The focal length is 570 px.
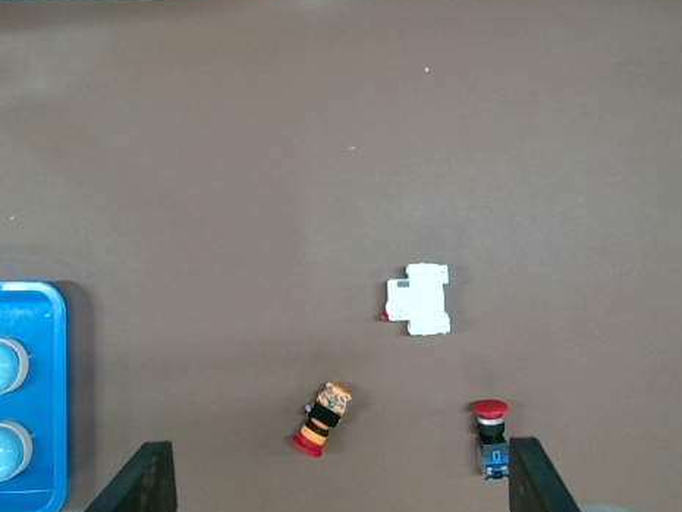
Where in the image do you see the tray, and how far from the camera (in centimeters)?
(53, 404), 63.6 centimeters

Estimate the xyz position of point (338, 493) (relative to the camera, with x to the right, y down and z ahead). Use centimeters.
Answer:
(-0.2, 26.8, 64.7)

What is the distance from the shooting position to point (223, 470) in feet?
2.155

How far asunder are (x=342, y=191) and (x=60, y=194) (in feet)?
1.077

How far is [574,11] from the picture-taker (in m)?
0.642

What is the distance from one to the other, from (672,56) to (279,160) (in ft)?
1.564

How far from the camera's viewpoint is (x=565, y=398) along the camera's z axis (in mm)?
632

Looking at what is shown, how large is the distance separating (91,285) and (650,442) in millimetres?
664

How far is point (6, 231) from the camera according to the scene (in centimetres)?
68.1

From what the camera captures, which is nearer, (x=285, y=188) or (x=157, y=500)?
(x=157, y=500)

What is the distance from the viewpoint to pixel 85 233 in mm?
675

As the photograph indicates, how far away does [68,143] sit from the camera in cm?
68.0

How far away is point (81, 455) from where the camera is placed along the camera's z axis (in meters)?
0.668

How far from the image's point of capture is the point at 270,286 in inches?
25.94

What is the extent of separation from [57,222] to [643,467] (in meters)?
0.728

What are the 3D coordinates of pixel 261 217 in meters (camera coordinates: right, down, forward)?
(-0.090, -0.044, 0.662)

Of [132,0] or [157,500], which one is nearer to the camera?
[157,500]

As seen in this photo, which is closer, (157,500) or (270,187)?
(157,500)
